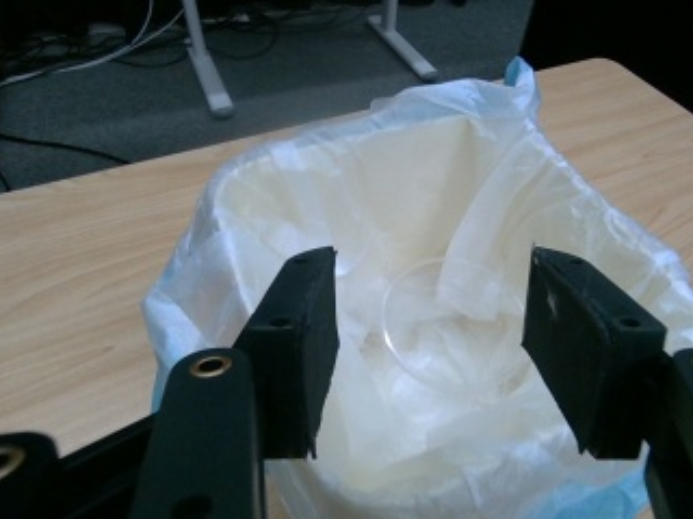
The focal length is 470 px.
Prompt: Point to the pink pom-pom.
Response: The camera can't see the pink pom-pom from here.

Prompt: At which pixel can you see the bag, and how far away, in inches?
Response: (436, 204), 11 in

